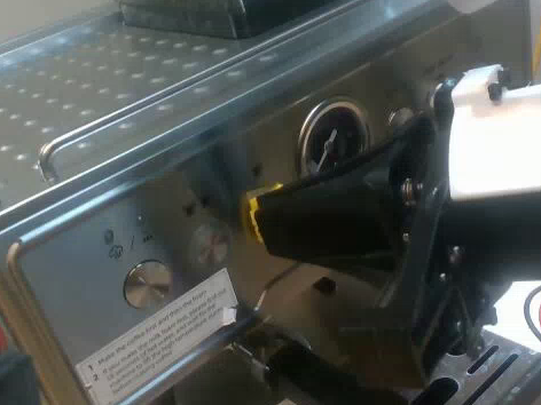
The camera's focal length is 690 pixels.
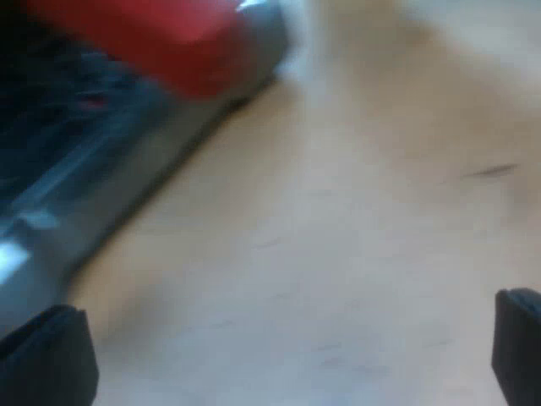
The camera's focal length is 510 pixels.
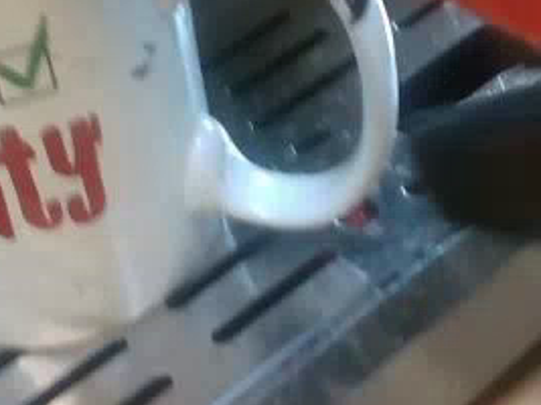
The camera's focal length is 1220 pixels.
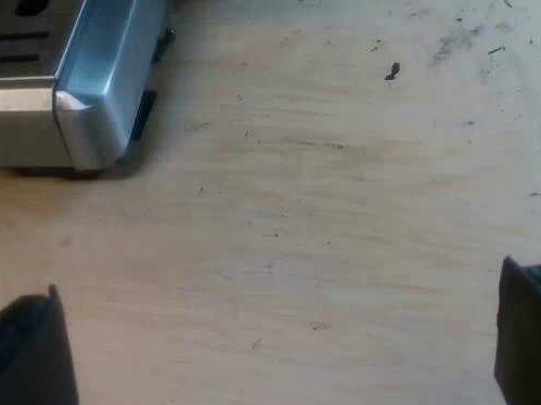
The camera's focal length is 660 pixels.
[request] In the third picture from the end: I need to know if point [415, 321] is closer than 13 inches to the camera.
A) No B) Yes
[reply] B) Yes
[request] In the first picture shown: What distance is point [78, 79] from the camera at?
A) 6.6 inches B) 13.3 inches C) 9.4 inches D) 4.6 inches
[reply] B) 13.3 inches
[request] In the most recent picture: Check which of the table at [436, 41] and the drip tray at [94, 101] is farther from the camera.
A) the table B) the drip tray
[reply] A) the table
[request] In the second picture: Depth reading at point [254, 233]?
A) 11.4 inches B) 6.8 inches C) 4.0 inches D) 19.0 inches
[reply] A) 11.4 inches
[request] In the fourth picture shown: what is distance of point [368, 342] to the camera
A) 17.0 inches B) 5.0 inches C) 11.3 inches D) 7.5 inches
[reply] C) 11.3 inches
